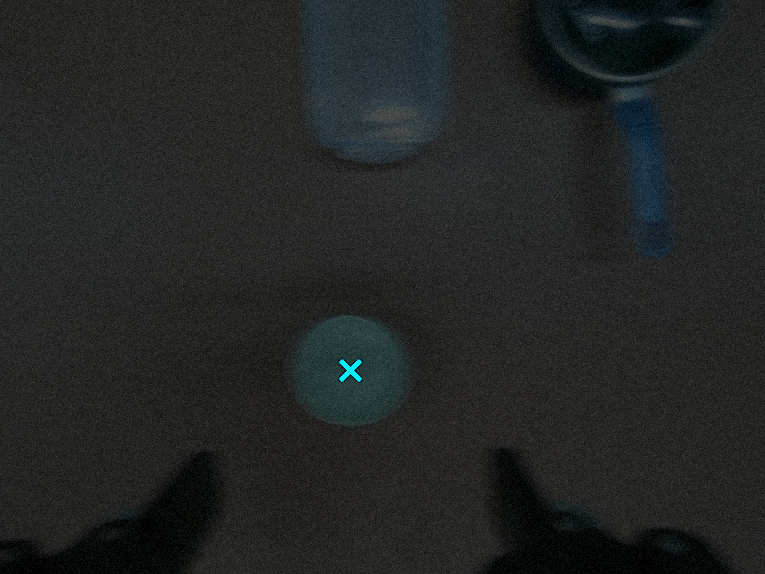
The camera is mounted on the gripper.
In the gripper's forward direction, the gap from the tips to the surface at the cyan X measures 42 centimetres.
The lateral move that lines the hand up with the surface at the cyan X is 3 centimetres to the left.
